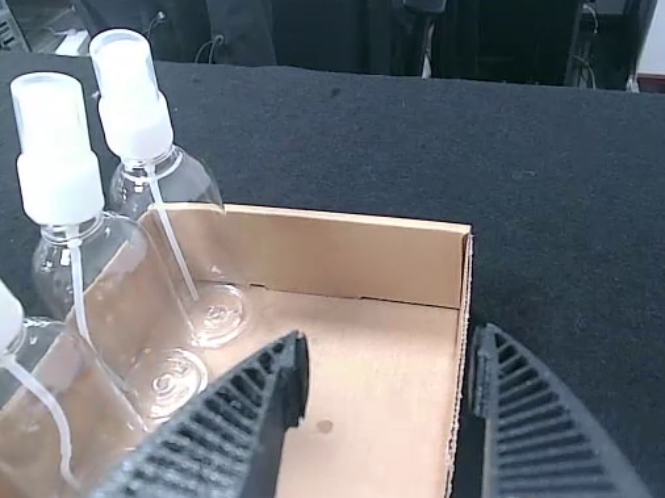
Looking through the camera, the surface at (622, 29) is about 69 inches away.
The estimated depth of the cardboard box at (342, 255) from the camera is 11 inches.
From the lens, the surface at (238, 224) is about 10 inches away.
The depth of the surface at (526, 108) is 15 inches.
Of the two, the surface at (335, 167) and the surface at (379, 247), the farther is the surface at (335, 167).
